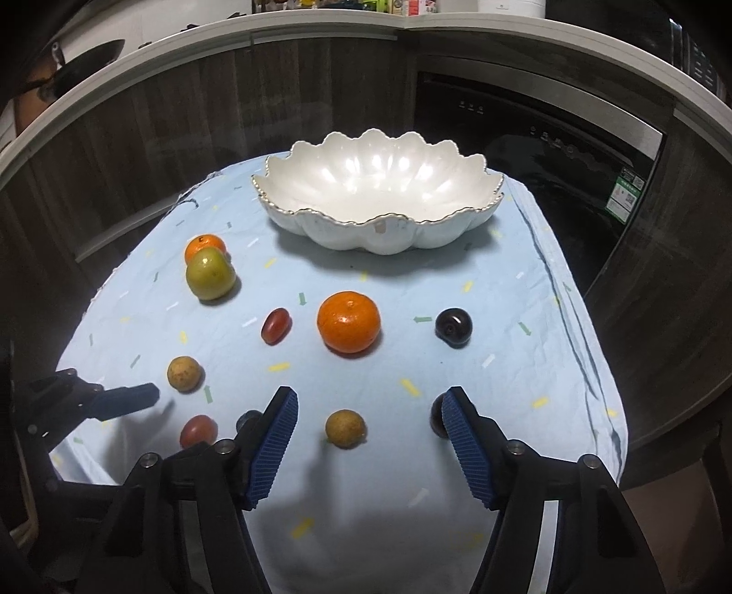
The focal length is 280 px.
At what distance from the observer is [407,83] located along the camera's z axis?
0.551m

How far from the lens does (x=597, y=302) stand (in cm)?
38.4

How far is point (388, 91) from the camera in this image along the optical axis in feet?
1.855

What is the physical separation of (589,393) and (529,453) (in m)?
0.169

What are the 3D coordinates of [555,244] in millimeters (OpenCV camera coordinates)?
(239, -92, 291)

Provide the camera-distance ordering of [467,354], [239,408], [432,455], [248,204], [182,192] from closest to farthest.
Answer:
[432,455], [239,408], [467,354], [248,204], [182,192]

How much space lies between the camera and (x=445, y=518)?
12.5cm

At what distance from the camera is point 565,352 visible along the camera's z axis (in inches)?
7.69

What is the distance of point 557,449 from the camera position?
143 mm

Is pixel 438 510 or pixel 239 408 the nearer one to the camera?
pixel 438 510

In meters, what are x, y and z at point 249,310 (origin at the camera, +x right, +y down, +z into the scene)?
(-0.102, -0.006, 0.231)

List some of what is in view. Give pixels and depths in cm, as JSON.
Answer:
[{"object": "large orange", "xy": [349, 322], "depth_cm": 18.6}, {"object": "small brown fruit", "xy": [346, 428], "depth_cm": 15.1}]

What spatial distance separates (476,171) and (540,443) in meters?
0.313

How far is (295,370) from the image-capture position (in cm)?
19.5

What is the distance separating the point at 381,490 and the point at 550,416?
128 millimetres

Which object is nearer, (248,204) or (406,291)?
(406,291)

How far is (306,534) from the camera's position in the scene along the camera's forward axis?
0.121m

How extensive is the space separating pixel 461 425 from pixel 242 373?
0.163m
